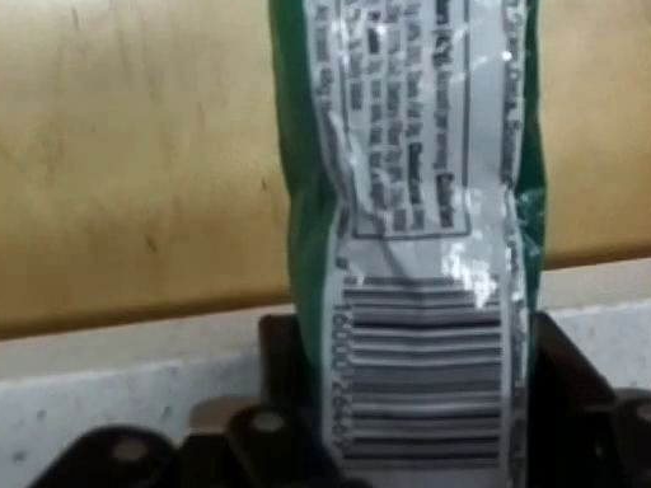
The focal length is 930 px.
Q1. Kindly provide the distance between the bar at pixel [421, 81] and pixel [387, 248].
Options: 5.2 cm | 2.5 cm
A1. 2.5 cm

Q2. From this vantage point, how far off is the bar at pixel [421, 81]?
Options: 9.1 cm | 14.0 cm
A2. 14.0 cm

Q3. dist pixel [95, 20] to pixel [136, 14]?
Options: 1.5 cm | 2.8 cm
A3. 1.5 cm

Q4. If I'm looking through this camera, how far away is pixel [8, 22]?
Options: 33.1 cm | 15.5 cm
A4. 33.1 cm

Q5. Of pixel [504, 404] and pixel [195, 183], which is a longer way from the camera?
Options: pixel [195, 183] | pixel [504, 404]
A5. pixel [195, 183]

